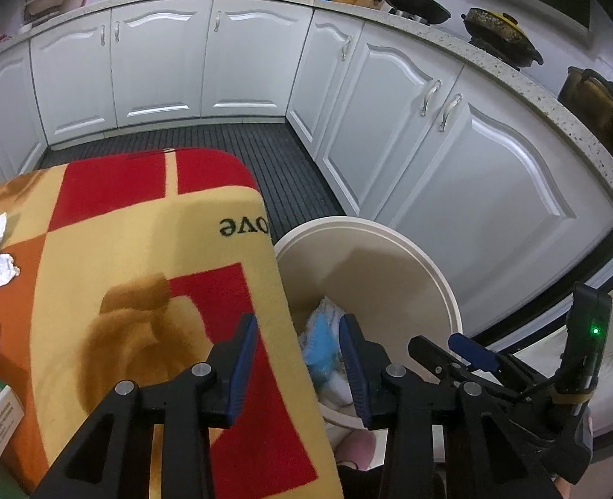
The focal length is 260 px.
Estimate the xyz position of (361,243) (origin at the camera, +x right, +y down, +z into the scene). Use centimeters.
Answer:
(7.9, -0.9, 37.0)

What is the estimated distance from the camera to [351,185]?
90.7 centimetres

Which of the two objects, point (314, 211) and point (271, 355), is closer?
point (271, 355)

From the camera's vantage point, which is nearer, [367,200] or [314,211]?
[367,200]

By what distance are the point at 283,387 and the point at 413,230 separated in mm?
617

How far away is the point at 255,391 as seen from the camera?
0.140 metres

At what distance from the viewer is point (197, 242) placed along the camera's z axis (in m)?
0.191

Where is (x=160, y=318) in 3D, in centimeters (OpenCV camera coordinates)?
(-9.5, 4.4, 14.9)

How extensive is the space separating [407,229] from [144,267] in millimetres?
656

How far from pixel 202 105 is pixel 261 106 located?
0.311m

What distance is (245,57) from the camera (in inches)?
38.68

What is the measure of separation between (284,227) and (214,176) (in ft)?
2.222

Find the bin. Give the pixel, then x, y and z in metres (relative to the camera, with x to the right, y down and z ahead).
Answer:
(438, 274), at (0.186, 0.034, 0.337)

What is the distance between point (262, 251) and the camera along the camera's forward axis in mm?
205

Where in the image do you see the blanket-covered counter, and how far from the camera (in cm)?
(130, 244), 17.2 cm

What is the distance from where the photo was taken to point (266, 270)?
0.644 feet

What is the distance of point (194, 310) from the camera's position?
160 millimetres

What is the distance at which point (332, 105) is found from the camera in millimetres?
919

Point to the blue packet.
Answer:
[320,343]

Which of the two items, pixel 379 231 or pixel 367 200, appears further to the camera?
pixel 367 200
